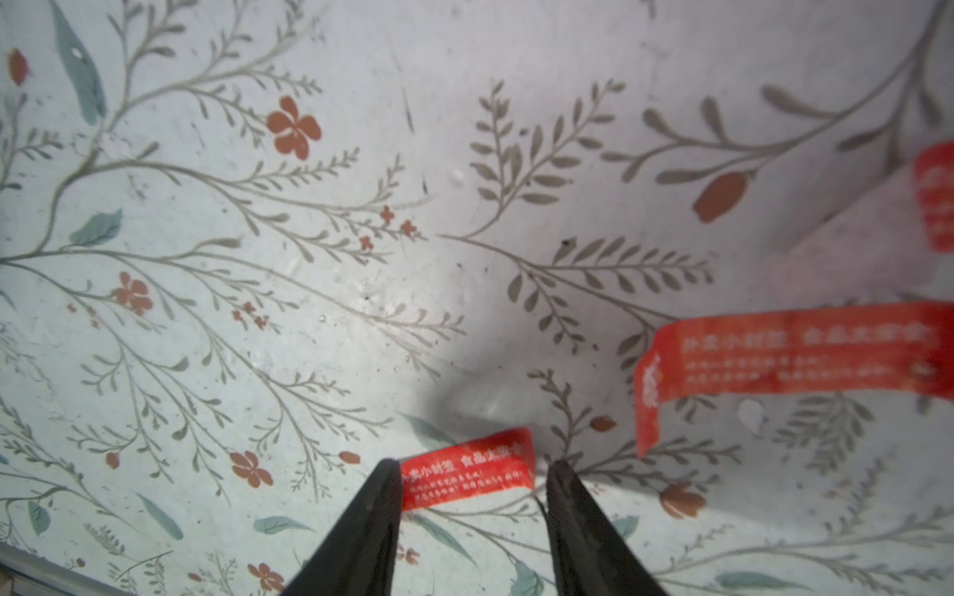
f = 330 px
> Please estimate the fingertips' distance from the small red label at (464, 477). Say it as you would aloud.
two centimetres
